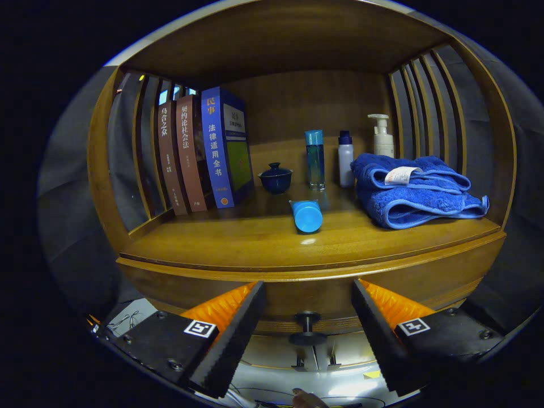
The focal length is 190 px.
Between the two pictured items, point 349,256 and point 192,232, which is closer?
point 349,256

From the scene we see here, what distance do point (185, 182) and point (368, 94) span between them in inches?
19.73

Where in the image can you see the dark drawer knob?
(307, 330)

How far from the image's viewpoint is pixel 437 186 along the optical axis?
0.153m

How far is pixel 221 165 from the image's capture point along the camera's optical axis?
334mm

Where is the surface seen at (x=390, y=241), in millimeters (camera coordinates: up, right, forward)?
(-40, 110, 146)

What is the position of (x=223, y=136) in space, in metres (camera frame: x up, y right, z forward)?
(0.144, -0.096, 0.323)

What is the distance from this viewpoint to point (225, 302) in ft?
0.347

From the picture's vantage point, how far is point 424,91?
0.706ft

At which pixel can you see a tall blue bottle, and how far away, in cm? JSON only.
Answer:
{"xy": [314, 160], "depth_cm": 38.0}

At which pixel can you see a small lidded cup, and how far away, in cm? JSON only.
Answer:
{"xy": [275, 177], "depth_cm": 37.5}

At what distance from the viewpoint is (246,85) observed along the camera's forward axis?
41.3cm

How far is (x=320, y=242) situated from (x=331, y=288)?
58 mm

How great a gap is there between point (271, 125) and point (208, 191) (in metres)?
0.255

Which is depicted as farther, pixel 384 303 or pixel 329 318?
pixel 329 318

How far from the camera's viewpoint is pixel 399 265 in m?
0.111

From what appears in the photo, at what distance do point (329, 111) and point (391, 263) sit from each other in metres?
0.439

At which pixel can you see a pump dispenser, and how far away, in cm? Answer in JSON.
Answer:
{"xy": [382, 136], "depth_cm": 31.9}

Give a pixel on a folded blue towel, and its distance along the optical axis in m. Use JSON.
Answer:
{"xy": [413, 192], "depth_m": 0.160}

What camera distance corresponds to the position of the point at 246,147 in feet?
1.512

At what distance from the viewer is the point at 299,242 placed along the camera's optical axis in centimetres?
17.9

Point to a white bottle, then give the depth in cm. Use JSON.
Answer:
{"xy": [345, 158], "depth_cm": 35.8}

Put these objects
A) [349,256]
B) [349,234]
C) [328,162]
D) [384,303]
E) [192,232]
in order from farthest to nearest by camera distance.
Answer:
[328,162], [192,232], [349,234], [349,256], [384,303]
